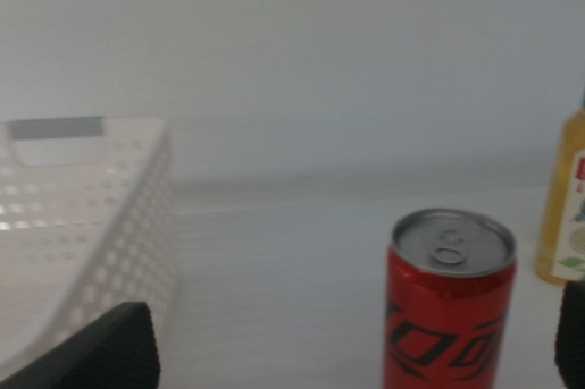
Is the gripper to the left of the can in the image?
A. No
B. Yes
B
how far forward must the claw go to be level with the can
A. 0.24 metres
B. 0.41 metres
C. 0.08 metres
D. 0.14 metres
C
